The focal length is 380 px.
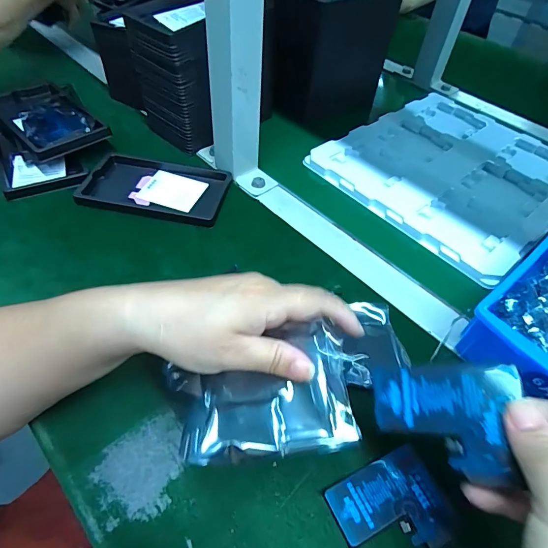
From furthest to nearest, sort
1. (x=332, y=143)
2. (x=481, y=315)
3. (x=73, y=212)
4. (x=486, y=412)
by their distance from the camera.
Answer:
(x=332, y=143)
(x=73, y=212)
(x=481, y=315)
(x=486, y=412)

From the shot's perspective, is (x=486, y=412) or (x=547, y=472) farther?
(x=486, y=412)

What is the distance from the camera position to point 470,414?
20.2 cm

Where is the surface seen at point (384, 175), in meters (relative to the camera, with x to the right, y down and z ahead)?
(0.148, -0.131, 0.503)

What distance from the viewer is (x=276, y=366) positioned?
0.224m

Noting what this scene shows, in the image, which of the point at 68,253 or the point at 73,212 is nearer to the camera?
the point at 68,253

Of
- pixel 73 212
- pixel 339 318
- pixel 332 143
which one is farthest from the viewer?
pixel 332 143

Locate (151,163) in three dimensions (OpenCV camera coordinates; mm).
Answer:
(-153, -138, 472)

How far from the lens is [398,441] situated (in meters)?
0.278

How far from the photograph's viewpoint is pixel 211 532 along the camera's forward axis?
240 mm

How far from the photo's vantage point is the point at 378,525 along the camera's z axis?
24.5cm

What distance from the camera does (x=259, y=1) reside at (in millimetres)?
348

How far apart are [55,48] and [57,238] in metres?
0.496

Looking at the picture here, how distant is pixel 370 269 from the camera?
0.397 m

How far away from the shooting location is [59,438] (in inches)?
10.60

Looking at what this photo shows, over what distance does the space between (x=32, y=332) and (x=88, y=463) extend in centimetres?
10.1

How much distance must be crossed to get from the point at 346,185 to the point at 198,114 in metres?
0.204

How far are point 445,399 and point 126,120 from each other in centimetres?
54.9

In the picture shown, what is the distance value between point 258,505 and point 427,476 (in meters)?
0.121

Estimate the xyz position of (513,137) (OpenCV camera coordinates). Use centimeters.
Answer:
(36.6, -20.9, 57.8)

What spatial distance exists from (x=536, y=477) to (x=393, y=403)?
0.237ft

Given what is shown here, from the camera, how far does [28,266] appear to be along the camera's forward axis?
365mm

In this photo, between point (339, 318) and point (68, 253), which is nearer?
point (339, 318)
